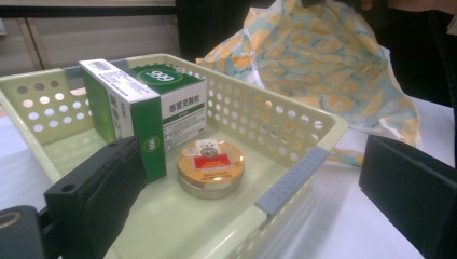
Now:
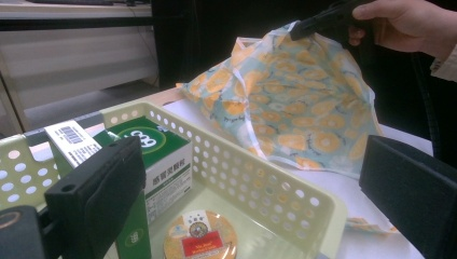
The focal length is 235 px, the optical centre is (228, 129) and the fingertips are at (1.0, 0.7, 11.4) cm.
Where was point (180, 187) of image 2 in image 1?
[195, 124]
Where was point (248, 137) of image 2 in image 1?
[255, 83]
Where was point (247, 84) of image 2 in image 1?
[254, 40]
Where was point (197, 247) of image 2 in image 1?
[207, 163]
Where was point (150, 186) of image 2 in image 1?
[167, 112]
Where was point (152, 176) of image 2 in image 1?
[168, 102]
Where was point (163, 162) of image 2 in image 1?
[179, 92]
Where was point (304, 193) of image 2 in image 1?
[309, 118]
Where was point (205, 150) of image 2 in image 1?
[218, 92]
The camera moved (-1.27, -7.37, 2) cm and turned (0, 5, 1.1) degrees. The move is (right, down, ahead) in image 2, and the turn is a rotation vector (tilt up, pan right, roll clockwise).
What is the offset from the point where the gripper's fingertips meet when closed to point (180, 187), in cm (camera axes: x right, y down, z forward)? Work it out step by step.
Match in image 1: (195, 124)
Lens distortion: small
Corrected for the turn = (195, 124) rotated by (0, -5, -1.1) degrees = (174, 125)
Disparity in y = 125 − 187 = -62 px
Pixels from centre = 125 − 129 = -4 px
Depth = (focal length × move down − pixels from centre × move ahead) / disparity = (235 × (-7.37) − (-4) × 2) / (-62) = (-1731.95 − (-8)) / (-62) = -1723.95 / (-62) = 27.8 cm
Right of the camera = (x − centre x) × depth / focal length = (180 − 228) × 27.8 / 235 = -5.7 cm
Down from the camera = (y − centre y) × depth / focal length = (187 − 129) × 27.8 / 235 = 6.9 cm
From the fingertips = (right, down, depth) − fingertips = (-5.7, 6.9, 27.8) − (1.0, 0.7, 11.4) = (-6.7, 6.2, 16.4) cm
Between the fingers? no
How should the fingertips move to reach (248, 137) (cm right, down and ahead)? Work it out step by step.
Match in image 1: (255, 83)
Lens distortion: small
Corrected for the turn = (255, 83) rotated by (0, -5, -1.1) degrees = (233, 83)
Disparity in y = 83 − 137 = -54 px
Pixels from centre = 83 − 129 = -46 px
Depth = (focal length × move down − pixels from centre × move ahead) / disparity = (235 × (-7.37) − (-46) × 2) / (-54) = (-1731.95 − (-92)) / (-54) = -1639.95 / (-54) = 30.4 cm
Right of the camera = (x − centre x) × depth / focal length = (248 − 228) × 30.4 / 235 = 2.6 cm
Down from the camera = (y − centre y) × depth / focal length = (137 − 129) × 30.4 / 235 = 1.0 cm
From the fingertips = (right, down, depth) − fingertips = (2.6, 1.0, 30.4) − (1.0, 0.7, 11.4) = (1.6, 0.3, 19.0) cm
Between the fingers? no
